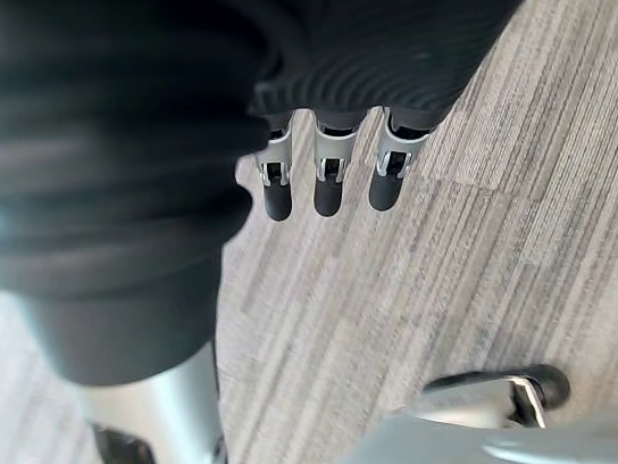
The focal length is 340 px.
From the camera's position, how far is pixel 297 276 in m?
0.667

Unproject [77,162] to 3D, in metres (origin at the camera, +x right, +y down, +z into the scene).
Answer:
(-0.028, -0.008, 0.042)

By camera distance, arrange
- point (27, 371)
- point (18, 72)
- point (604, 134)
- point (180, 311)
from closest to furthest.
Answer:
point (18, 72)
point (180, 311)
point (604, 134)
point (27, 371)

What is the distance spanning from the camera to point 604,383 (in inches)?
18.29

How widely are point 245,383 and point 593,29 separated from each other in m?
0.853

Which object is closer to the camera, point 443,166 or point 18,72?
point 18,72

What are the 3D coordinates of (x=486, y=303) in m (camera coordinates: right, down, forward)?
(0.276, 0.110, 0.534)

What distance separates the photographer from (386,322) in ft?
1.923

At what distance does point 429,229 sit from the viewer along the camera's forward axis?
58.4cm

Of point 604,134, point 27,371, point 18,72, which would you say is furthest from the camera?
point 27,371

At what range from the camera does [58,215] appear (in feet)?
0.146

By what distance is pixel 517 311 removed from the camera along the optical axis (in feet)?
1.698

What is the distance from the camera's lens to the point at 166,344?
2.33 inches

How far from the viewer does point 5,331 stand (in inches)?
43.36

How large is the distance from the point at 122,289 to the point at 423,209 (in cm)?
58.9

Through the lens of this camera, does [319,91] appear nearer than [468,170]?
Yes

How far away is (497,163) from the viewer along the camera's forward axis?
1.841 feet

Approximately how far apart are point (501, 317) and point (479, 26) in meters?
0.552

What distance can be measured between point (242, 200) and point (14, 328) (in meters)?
1.413

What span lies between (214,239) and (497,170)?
1.970 feet

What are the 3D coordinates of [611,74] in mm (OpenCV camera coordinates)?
(450, -233, 519)

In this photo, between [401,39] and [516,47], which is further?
[516,47]

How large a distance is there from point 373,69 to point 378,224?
0.558 meters
